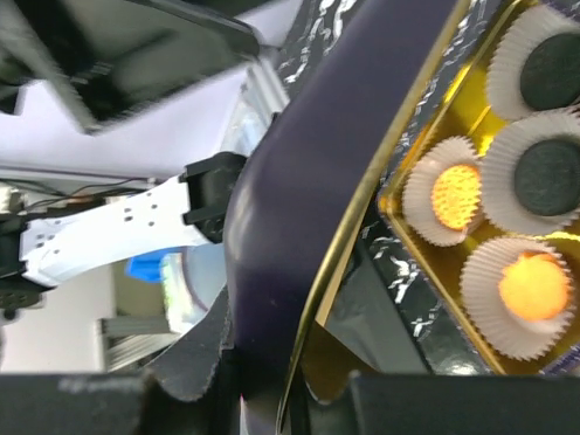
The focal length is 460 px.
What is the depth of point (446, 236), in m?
0.333
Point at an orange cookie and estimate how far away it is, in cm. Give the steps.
Pixel: (455, 194)
Opposite edges: (452, 229), (457, 165)
Size in the image = √((457 − 452)² + (229 − 165)²) = 64 px
Physical size ≈ 4.7 cm
Depth = focal length × physical size ÷ size in the image = 460 × 4.7 ÷ 64 = 33.8 cm
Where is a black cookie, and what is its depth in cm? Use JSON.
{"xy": [561, 71], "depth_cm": 27.0}
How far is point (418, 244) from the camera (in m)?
0.344
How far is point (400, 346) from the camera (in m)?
0.403
